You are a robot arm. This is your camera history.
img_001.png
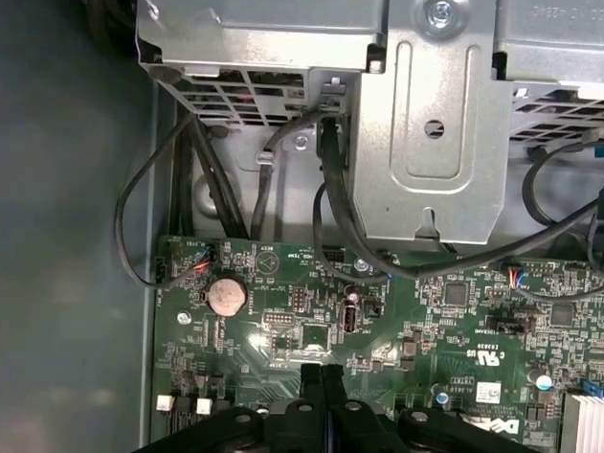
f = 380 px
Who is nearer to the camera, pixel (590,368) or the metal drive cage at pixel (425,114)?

metal drive cage at pixel (425,114)

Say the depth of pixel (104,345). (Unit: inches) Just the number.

6.3

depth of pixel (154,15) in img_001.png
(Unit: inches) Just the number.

4.8

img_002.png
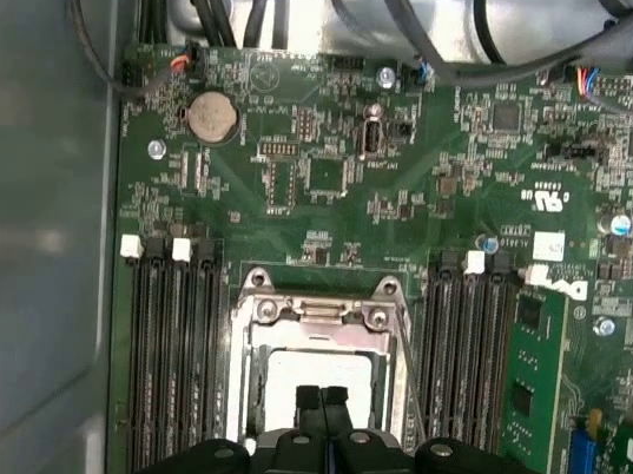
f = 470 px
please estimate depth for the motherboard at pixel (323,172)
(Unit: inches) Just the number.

7.8

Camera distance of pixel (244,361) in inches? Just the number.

7.8

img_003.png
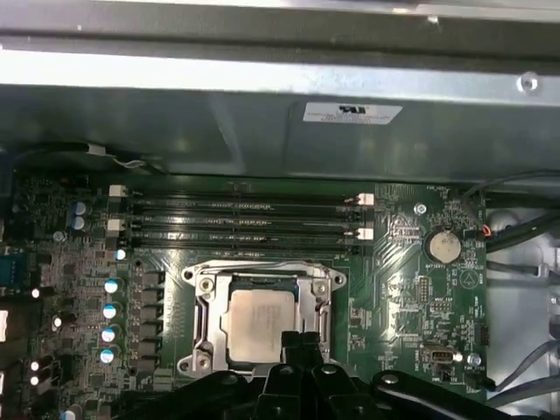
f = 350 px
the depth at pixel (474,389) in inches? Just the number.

8.5

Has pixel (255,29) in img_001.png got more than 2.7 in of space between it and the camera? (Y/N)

Y

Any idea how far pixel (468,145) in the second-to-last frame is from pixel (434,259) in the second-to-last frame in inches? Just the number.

2.0

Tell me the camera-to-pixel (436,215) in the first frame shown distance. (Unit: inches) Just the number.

4.8

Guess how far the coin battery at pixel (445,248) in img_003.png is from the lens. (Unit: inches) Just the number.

8.5

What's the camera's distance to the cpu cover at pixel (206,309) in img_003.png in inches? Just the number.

8.3

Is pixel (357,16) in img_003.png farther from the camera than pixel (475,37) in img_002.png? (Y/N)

N

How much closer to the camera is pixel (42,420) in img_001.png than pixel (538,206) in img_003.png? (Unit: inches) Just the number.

4.7

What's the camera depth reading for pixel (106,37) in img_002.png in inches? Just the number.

7.1

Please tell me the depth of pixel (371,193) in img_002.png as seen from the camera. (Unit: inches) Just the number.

7.8

